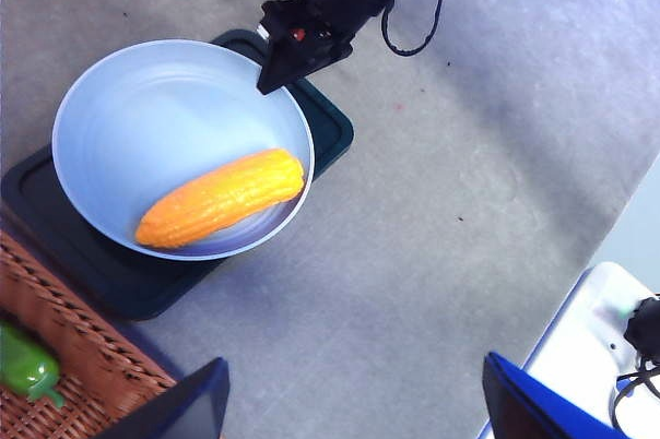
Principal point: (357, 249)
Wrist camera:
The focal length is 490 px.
1. Using a camera-centered coordinate system with x right, y down, z forward, where is the corn, in meters?
-0.110, -0.042, 0.395
2. From the spot where the gripper fingertips meet, where is the green pepper? I want three numbers in meters, along the camera axes x right, y down, z forward.
-0.210, 0.046, 0.192
